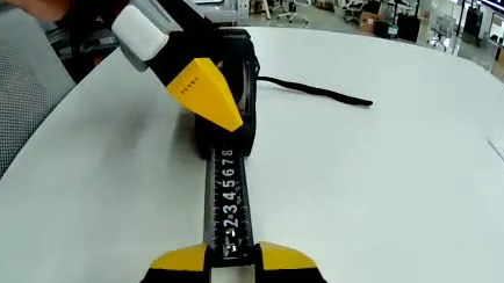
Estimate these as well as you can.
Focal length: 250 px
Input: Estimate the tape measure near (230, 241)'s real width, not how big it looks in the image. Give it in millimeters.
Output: 25mm
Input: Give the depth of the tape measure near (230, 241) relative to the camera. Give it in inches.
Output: 5in
